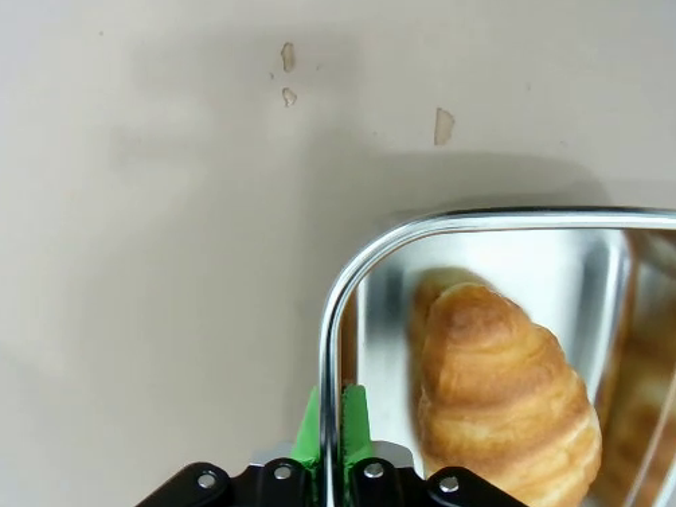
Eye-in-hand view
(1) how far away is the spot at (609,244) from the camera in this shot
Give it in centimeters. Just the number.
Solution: 17.2
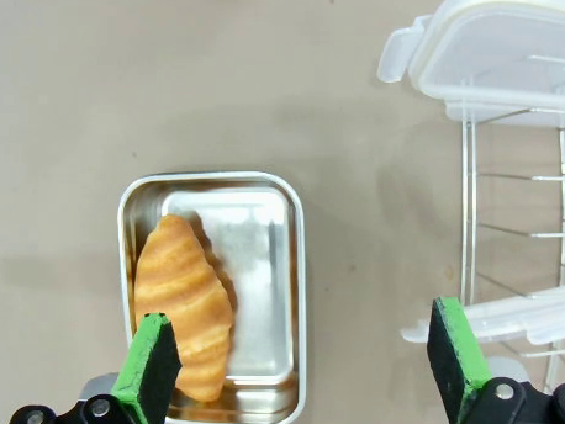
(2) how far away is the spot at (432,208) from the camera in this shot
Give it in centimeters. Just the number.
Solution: 33.3
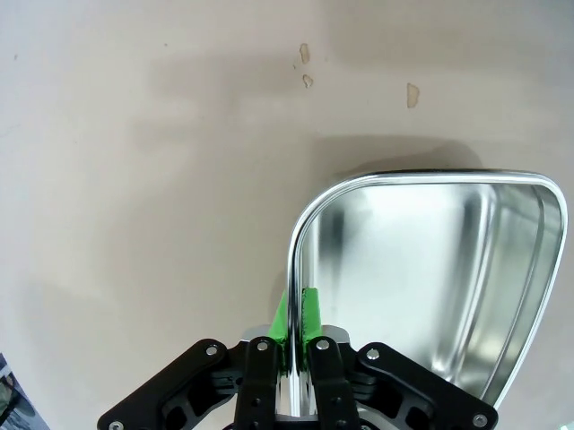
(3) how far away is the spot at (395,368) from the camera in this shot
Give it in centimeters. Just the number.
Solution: 9.1
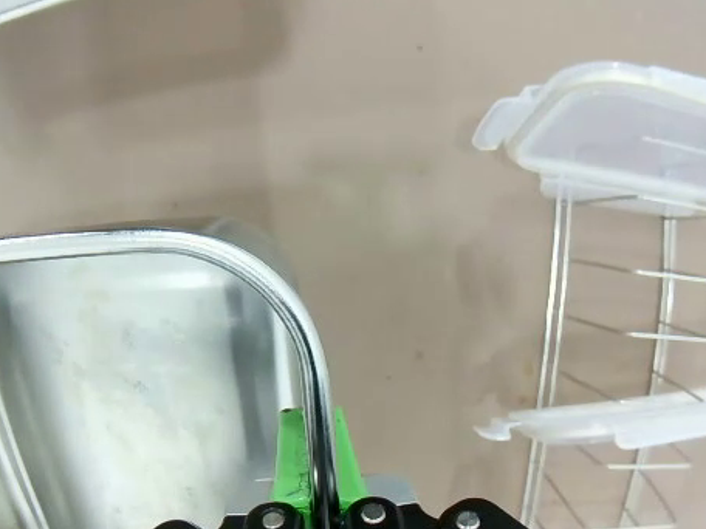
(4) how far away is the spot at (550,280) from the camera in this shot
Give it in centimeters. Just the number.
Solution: 37.5
